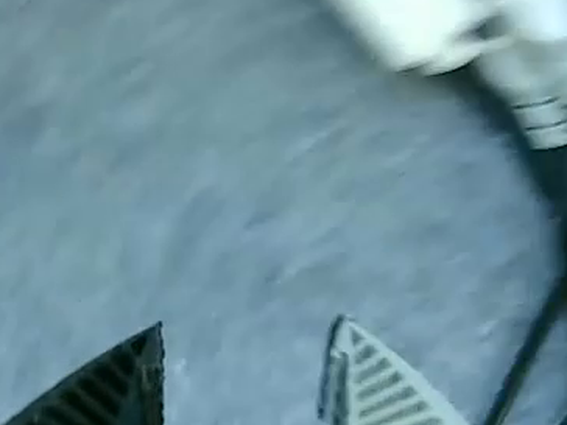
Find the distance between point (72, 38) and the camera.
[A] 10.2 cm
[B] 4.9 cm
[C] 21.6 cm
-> C
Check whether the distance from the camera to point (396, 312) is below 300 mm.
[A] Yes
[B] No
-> A
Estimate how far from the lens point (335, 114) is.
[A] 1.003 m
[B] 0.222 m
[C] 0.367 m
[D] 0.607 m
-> B
